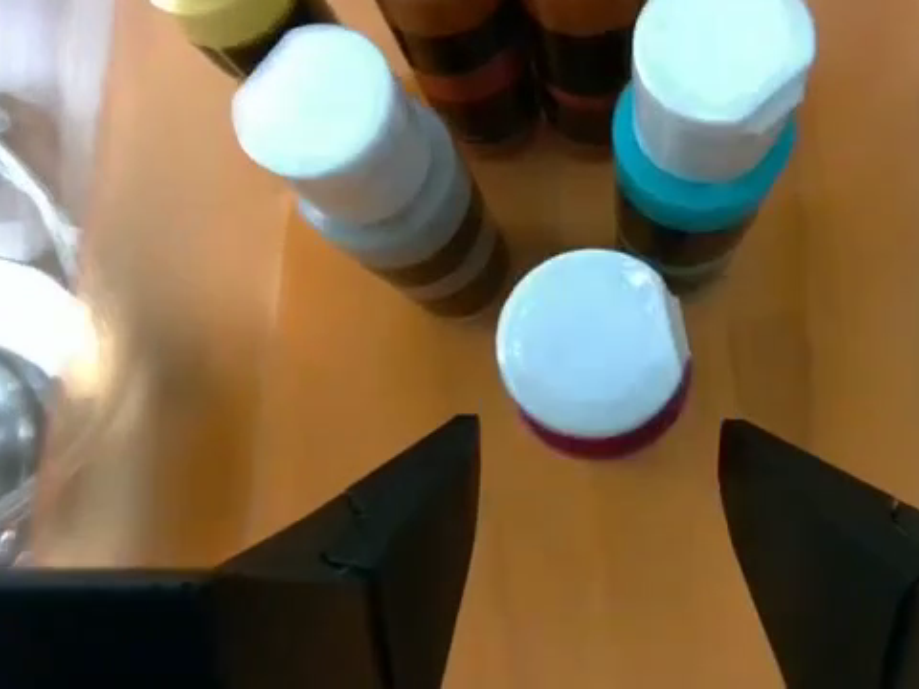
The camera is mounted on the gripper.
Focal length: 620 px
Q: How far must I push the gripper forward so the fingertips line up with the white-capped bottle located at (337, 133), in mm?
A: 6
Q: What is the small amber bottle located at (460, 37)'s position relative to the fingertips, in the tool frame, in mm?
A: 30 to the left, 74 up and 60 forward
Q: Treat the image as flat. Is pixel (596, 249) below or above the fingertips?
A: above
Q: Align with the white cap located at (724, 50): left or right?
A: right
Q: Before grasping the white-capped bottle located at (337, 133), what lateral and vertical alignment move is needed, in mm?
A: 43 to the left and 54 up
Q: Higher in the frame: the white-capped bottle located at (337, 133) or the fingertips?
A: the white-capped bottle located at (337, 133)
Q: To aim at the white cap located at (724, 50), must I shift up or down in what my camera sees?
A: up
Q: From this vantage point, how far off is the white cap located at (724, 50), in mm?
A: 90
